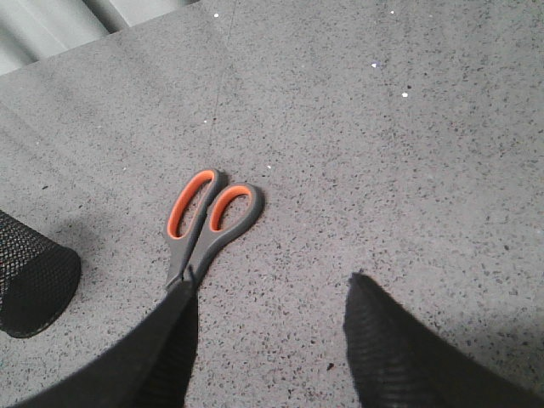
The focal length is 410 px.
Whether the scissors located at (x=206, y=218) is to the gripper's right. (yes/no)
No.
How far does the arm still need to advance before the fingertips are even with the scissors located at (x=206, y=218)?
Roughly 0.196 m.
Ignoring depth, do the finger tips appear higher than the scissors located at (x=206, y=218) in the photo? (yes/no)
No.
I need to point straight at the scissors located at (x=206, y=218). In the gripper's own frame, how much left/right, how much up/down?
0.050 m to the left, 0.059 m down.
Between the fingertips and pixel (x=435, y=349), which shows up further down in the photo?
Pixel (x=435, y=349).
